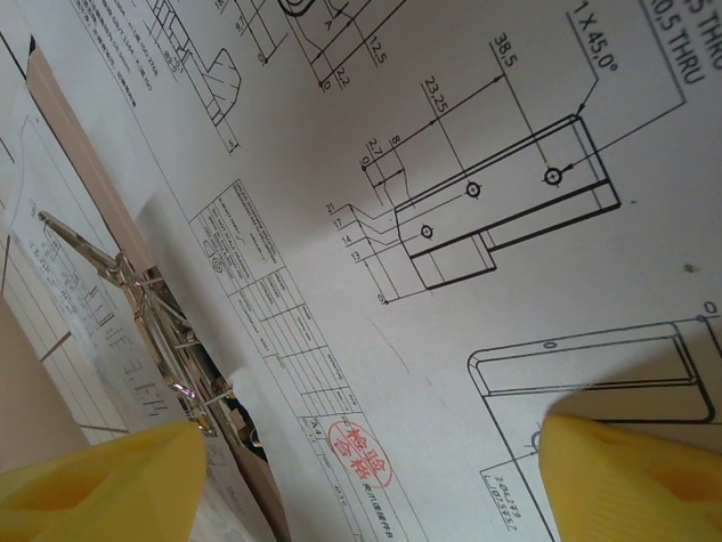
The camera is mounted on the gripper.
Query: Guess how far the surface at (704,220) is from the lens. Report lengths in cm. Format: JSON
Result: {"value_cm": 6.0}
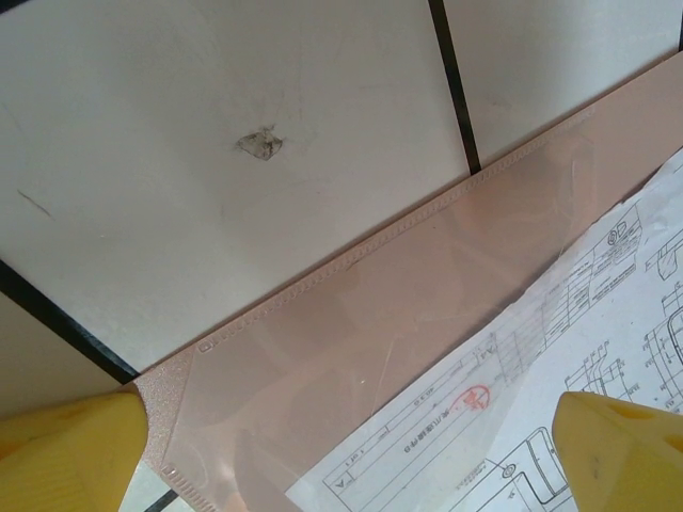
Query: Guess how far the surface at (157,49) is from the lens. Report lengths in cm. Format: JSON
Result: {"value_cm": 7.0}
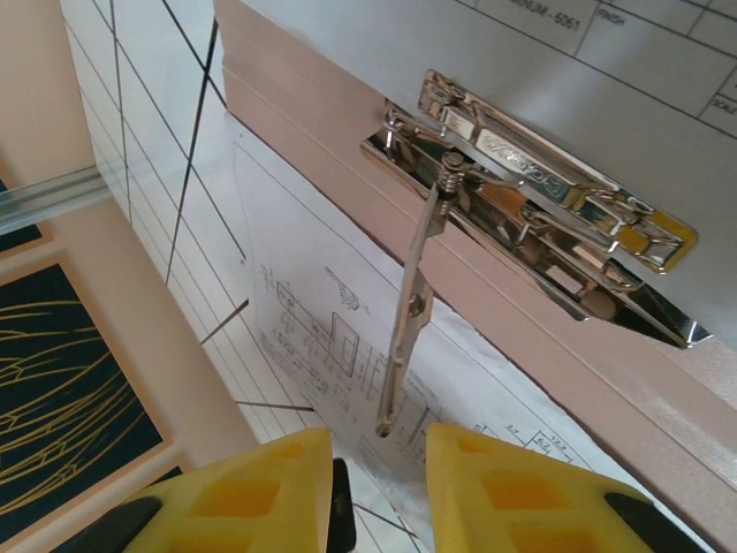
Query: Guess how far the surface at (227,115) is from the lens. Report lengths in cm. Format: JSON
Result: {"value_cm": 22.6}
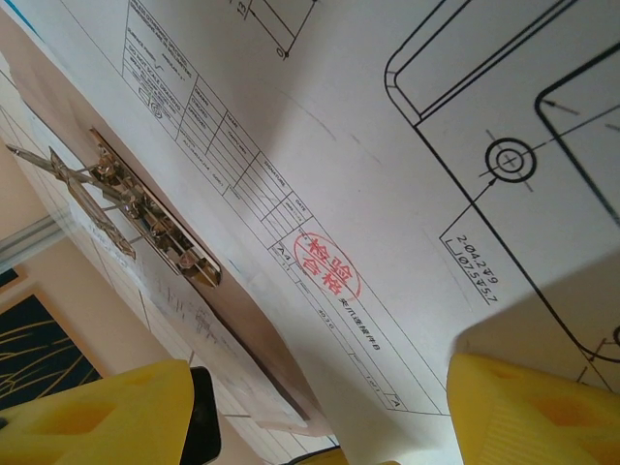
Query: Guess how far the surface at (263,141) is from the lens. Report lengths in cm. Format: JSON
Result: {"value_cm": 9.7}
